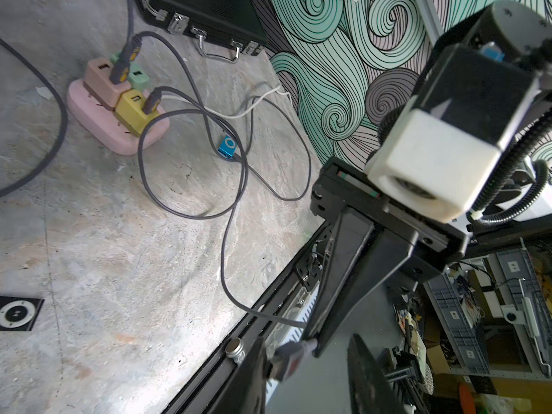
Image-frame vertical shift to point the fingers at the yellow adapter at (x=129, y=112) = up
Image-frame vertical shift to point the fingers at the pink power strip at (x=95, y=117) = up
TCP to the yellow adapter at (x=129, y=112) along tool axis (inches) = 10.4
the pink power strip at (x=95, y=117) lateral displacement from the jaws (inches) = left: 10.9
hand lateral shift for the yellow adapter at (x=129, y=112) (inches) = left: 9.2
